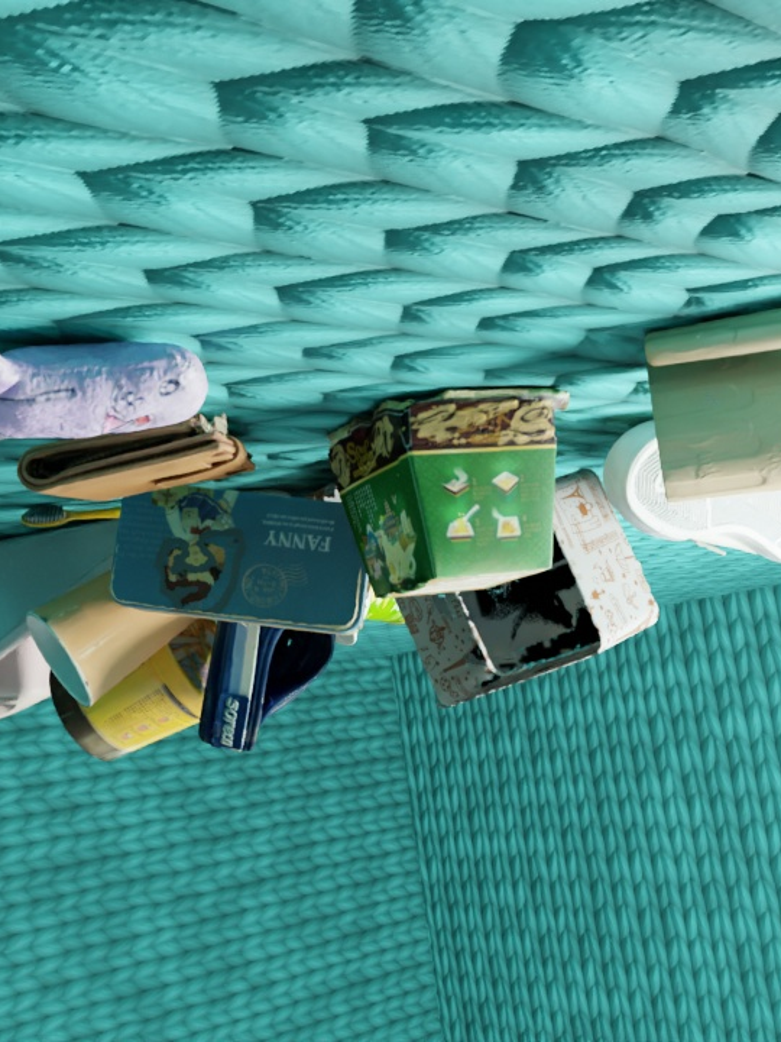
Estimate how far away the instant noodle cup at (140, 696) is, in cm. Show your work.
Opposite edges: (51, 699), (215, 634)
True size ≈ 13.8 cm
Apparent size = √((215 − 51)² + (699 − 634)²) = 176 px
Focal length ≈ 1330 px
Depth = focal length × true size / apparent size = 1330 × 13.8 / 176 = 104.3 cm
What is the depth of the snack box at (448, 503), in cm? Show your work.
Opposite edges: (329, 467), (555, 467)
True size ≈ 13.4 cm
Apparent size = 555 − 329 = 226 px
Depth = focal length × true size / apparent size = 1330 × 13.4 / 226 = 78.9 cm
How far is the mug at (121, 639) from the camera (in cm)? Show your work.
Opposite edges: (84, 705), (191, 617)
True size ≈ 9.9 cm
Apparent size = √((191 − 84)² + (705 − 617)²) = 139 px
Depth = focal length × true size / apparent size = 1330 × 9.9 / 139 = 94.7 cm
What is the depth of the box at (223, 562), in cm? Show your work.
Opposite edges: (114, 542), (366, 573)
True size ≈ 16.8 cm
Apparent size = √((366 − 114)² + (573 − 542)²) = 254 px
Depth = focal length × true size / apparent size = 1330 × 16.8 / 254 = 88.0 cm
